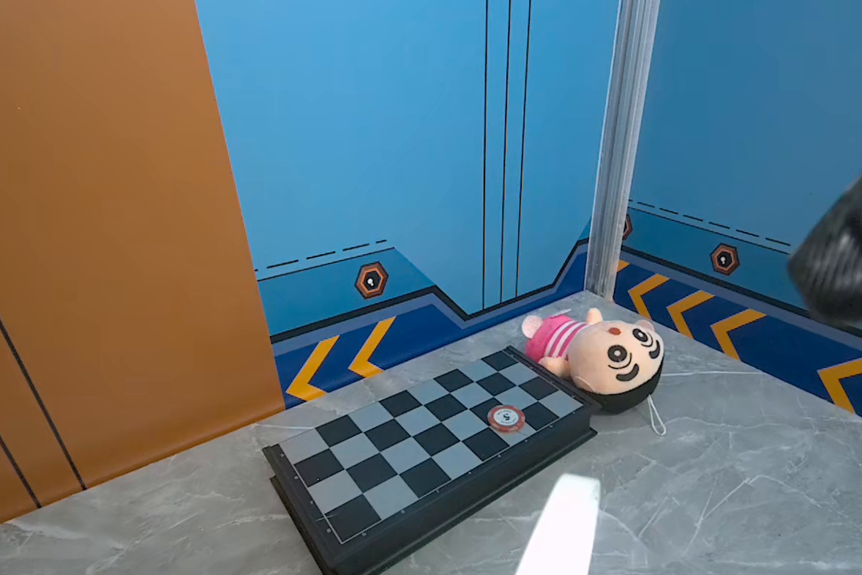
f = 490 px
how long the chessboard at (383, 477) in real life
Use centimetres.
roughly 31.2 centimetres
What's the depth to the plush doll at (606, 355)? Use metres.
roughly 0.566 metres
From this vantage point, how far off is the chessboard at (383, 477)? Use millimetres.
roughly 452 millimetres
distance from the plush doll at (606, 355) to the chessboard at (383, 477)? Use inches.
roughly 10.9 inches
